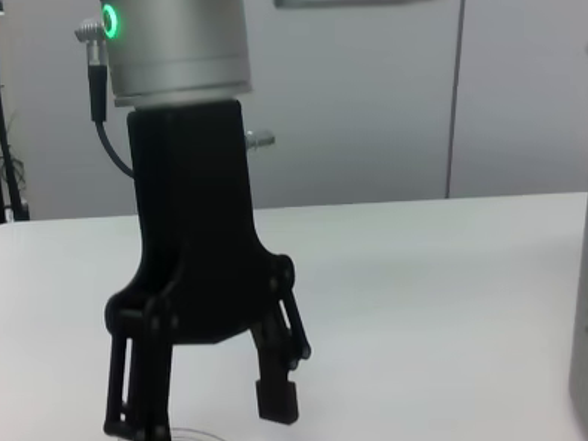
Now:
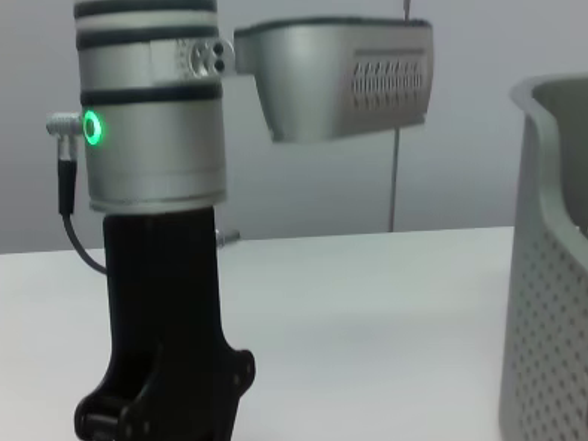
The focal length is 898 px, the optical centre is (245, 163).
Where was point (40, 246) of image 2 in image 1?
[93, 213]
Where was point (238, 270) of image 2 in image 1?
[294, 235]
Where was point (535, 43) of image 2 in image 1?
out of view
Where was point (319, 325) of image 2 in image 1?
[378, 290]
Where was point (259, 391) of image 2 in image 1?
[320, 355]
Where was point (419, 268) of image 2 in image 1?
[479, 234]
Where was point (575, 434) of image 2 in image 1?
out of view
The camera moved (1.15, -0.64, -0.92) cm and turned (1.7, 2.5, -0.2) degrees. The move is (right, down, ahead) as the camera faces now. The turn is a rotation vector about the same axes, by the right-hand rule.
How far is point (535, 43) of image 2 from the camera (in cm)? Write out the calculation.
Match in image 1: out of view, so can't triangulate
Depth ~ 76.7 cm
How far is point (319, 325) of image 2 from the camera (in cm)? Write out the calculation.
Match in image 1: (378, 290)
Lens distortion: small
Without the rotation = (378, 290) rotated by (-1.7, -2.5, 0.2) degrees = (338, 317)
Shift in x = 338 - 319 = 19 px
Pixels from centre = 338 - 245 = 93 px
Depth = (focal length * move right - pixels from centre * move ahead) / shift = (898 * 1.15 - 93 * (-0.92)) / 19 = (1032.7 - (-85.56)) / 19 = 1118.26 / 19 = 58.9 cm
